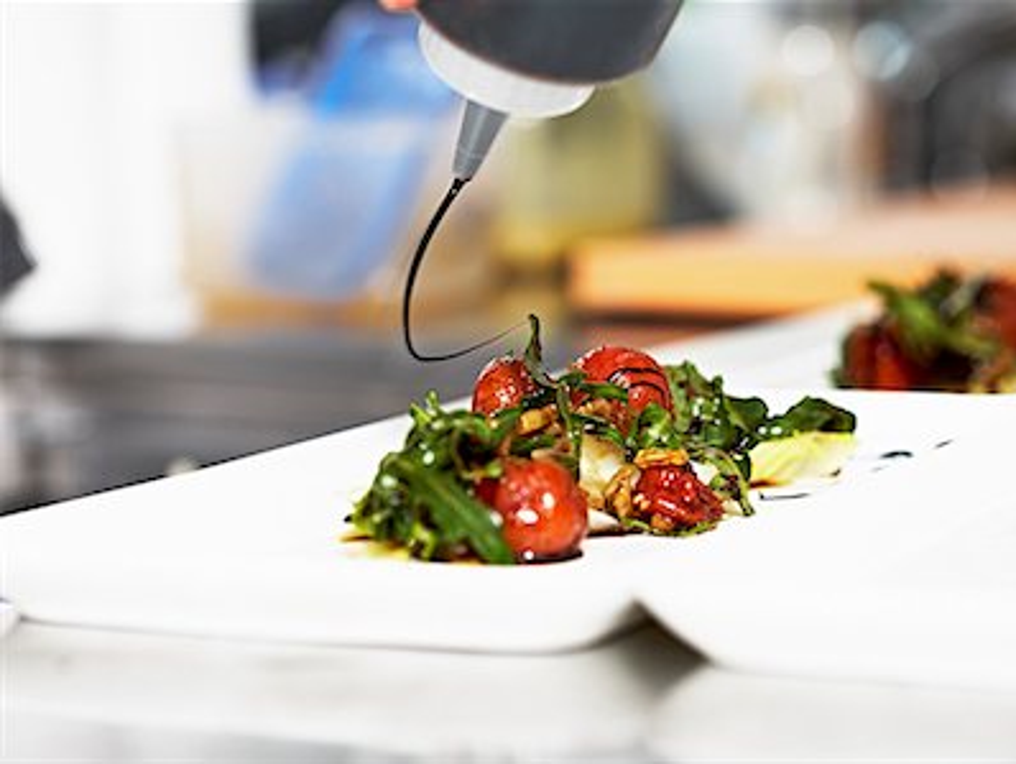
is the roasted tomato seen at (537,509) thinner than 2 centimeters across No
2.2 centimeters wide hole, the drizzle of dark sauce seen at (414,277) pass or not No
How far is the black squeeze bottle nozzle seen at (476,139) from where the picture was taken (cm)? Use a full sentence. Relative to the camera, the black squeeze bottle nozzle seen at (476,139) sits at a depth of 99.4 centimeters.
